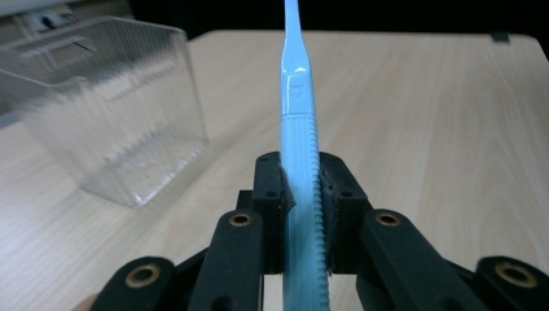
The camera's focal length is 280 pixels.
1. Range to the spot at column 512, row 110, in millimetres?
Close to 273 millimetres.
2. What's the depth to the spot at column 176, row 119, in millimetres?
Depth: 230 millimetres.
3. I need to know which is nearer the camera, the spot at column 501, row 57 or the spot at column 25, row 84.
The spot at column 25, row 84 is closest.
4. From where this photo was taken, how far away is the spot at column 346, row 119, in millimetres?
Maybe 290 millimetres.
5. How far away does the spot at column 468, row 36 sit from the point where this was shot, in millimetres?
451 millimetres or so.
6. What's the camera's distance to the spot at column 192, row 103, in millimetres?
That's 242 millimetres.
